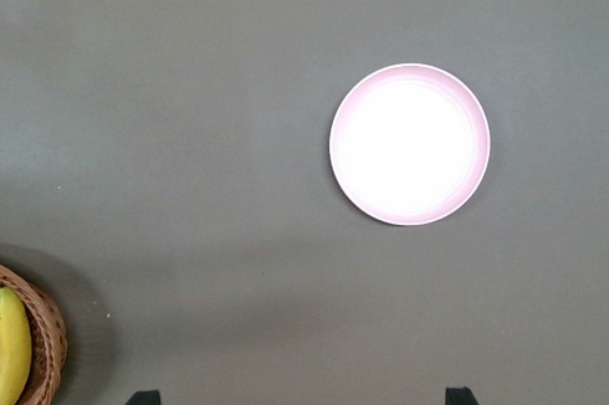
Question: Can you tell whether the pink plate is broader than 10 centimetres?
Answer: Yes

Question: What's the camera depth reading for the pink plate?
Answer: Looks like 60.0 centimetres.

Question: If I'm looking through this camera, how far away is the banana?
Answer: Somewhere near 58.3 centimetres.

